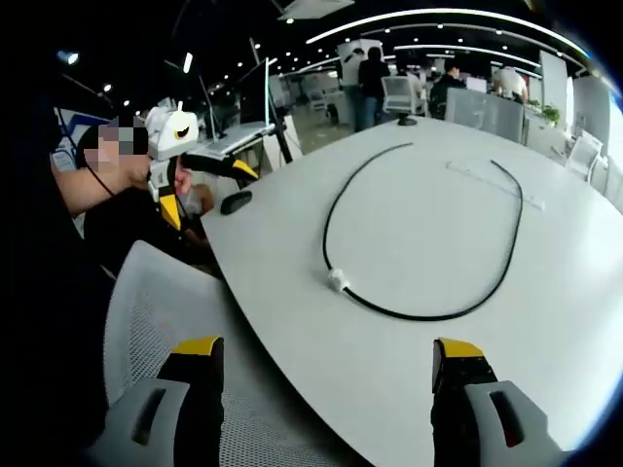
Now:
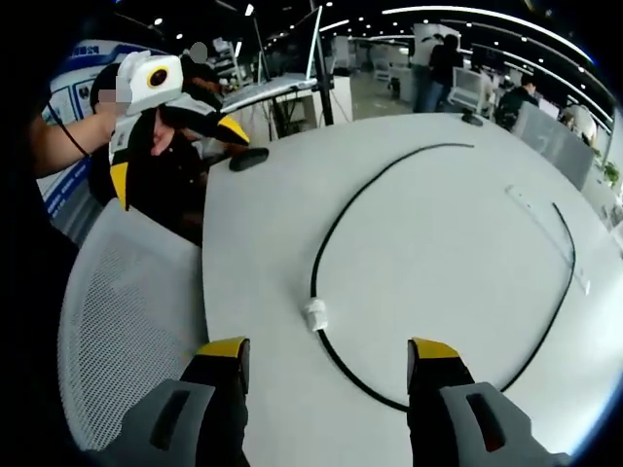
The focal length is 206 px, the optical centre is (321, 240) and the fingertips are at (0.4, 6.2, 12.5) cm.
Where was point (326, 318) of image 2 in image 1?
[346, 279]
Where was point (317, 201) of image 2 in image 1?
[306, 215]
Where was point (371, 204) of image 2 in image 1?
[349, 205]
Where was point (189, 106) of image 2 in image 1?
[206, 154]
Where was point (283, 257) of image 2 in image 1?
[295, 258]
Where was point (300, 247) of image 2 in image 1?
[305, 249]
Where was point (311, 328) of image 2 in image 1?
[338, 289]
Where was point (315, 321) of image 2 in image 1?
[339, 283]
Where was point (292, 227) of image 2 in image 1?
[293, 240]
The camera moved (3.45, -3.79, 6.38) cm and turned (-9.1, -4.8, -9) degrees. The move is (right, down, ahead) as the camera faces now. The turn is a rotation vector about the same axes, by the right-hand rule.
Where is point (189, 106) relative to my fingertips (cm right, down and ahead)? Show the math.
Match in image 1: (206, 154)
Lens distortion: too large to triangulate
Estimated depth ≈ 16.2 cm
Right of the camera ≈ -15.1 cm
Down from the camera ≈ -15.4 cm
Offset = (right, down, depth) − fingertips = (-15.1, -15.4, 16.2) − (0.4, 6.2, 12.5) = (-15.5, -21.6, 3.7) cm
Between the fingers? no
